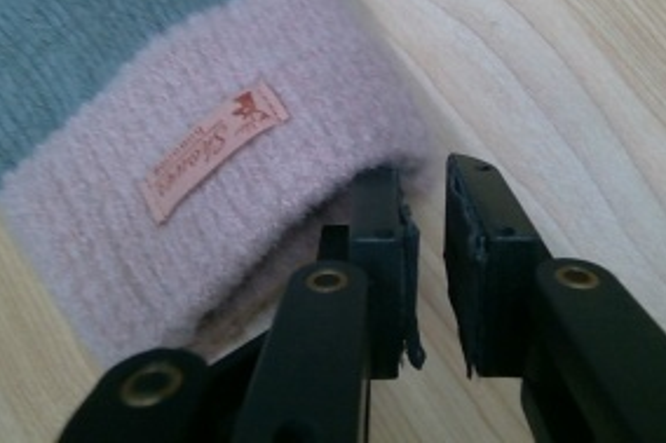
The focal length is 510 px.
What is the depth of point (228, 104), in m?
0.097
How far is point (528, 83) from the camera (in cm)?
14.1
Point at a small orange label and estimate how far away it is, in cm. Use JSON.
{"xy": [254, 111], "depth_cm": 9.7}
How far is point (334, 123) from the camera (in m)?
0.096
